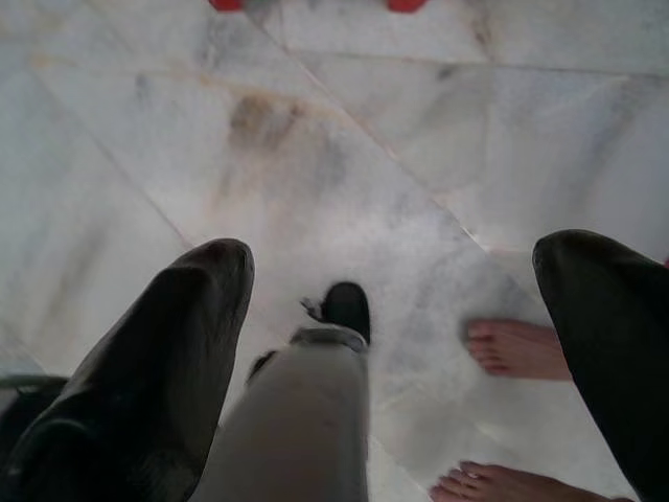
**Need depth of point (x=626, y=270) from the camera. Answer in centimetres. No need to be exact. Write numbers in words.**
Seven centimetres.

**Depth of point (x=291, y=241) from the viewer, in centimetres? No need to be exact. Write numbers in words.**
Sixty-six centimetres.

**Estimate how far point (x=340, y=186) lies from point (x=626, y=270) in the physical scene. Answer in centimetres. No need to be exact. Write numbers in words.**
Fifty-nine centimetres.

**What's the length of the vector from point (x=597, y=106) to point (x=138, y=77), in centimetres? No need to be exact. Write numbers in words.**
Seventy-two centimetres.

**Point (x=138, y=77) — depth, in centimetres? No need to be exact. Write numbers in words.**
Sixty-nine centimetres.

